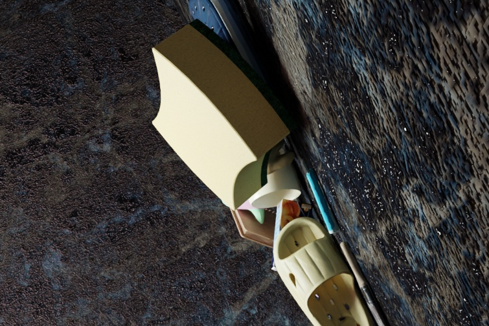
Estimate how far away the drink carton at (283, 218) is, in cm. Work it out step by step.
Opposite edges: (310, 203), (271, 268)
Physical span across the line of sight ≈ 14.0 cm
Span in pixels = √((310 − 271)² + (268 − 203)²) = 76 px
Focal length ≈ 590 px
Depth = focal length × physical span / span in pixels = 590 × 14.0 / 76 = 108.7 cm
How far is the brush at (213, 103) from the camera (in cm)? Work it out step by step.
Opposite edges: (154, 46), (266, 178)
Physical span across the line of sight ≈ 25.0 cm
Span in pixels = √((266 − 154)² + (178 − 46)²) = 173 px
Depth = focal length × physical span / span in pixels = 590 × 25.0 / 173 = 85.3 cm
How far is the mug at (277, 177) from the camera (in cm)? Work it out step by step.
Opposite edges: (292, 153), (252, 207)
Physical span across the line of sight ≈ 12.6 cm
Span in pixels = √((292 − 252)² + (207 − 153)²) = 67 px
Depth = focal length × physical span / span in pixels = 590 × 12.6 / 67 = 111.0 cm
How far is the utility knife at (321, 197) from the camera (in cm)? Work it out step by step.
Opposite edges: (307, 169), (334, 233)
Physical span across the line of sight ≈ 10.5 cm
Span in pixels = √((334 − 307)² + (233 − 169)²) = 69 px
Depth = focal length × physical span / span in pixels = 590 × 10.5 / 69 = 89.8 cm
